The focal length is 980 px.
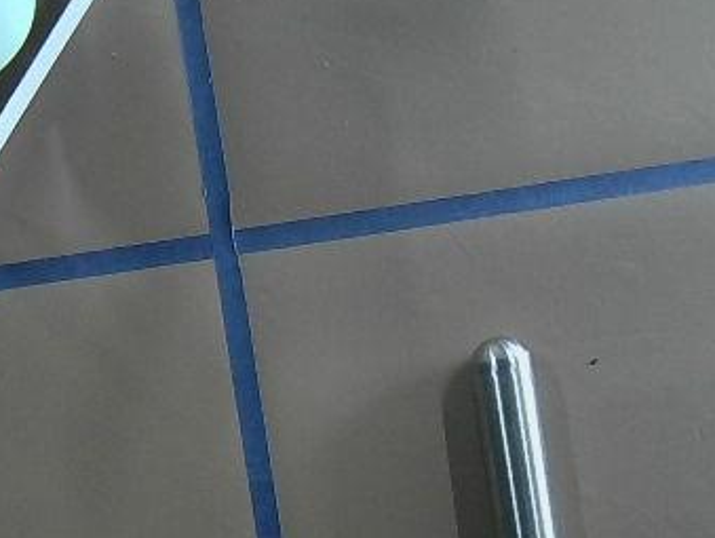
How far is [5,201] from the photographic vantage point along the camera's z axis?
38.5cm

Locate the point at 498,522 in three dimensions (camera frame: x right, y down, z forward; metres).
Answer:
(0.054, 0.097, 0.370)

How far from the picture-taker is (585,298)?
0.383m

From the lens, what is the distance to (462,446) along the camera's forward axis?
0.380m

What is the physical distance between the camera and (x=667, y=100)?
15.26 inches

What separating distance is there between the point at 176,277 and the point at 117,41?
94 millimetres

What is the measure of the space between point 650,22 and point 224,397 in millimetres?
219

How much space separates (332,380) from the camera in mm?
381

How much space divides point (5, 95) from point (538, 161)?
0.681 feet

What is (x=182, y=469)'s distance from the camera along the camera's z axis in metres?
0.379

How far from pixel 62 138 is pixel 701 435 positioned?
0.274 meters

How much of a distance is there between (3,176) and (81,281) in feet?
0.167

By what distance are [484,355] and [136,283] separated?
0.138 meters

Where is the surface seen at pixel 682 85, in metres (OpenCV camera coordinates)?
(0.125, -0.070, 0.388)

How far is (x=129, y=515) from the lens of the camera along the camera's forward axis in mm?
377

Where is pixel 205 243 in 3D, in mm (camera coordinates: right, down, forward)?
(-59, -10, 384)

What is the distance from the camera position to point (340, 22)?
1.277 feet

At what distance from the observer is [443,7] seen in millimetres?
390
